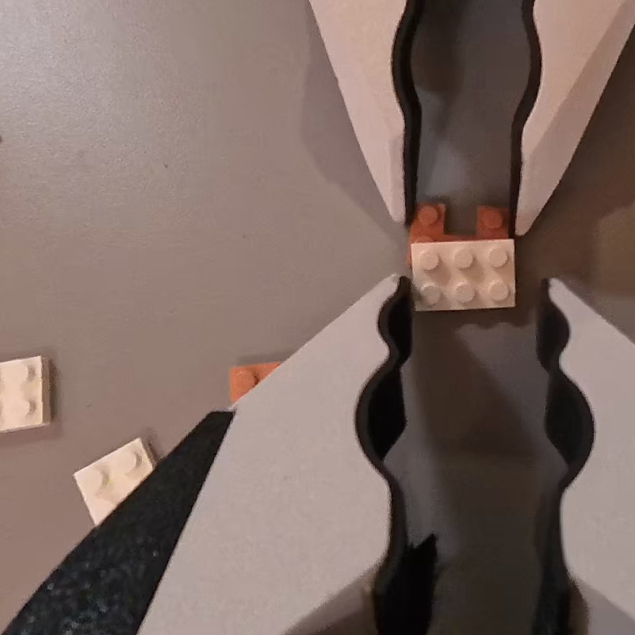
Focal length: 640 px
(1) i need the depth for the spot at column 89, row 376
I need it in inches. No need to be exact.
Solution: 7 in
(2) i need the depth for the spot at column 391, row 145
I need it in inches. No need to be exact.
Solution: 6 in
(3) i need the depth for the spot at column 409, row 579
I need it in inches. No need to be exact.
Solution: 5 in
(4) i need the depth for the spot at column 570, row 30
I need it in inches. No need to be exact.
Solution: 5 in
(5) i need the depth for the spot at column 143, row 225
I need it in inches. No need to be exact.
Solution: 7 in
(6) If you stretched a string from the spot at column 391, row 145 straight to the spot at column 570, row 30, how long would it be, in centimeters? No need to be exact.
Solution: 4 cm
